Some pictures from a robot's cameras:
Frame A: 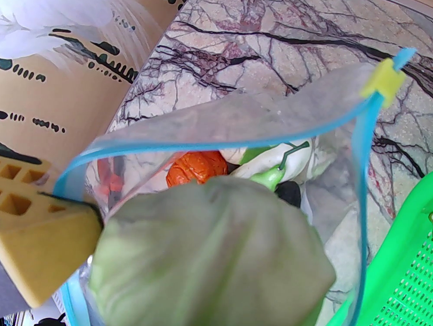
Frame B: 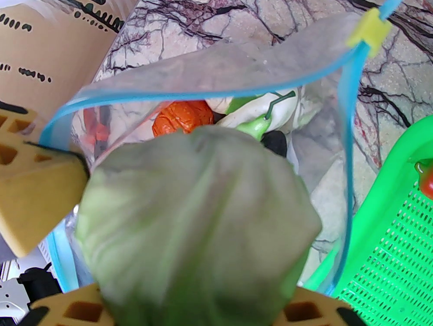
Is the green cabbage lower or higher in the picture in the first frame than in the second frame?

Lower

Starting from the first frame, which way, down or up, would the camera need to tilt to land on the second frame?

Down

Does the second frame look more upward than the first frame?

No

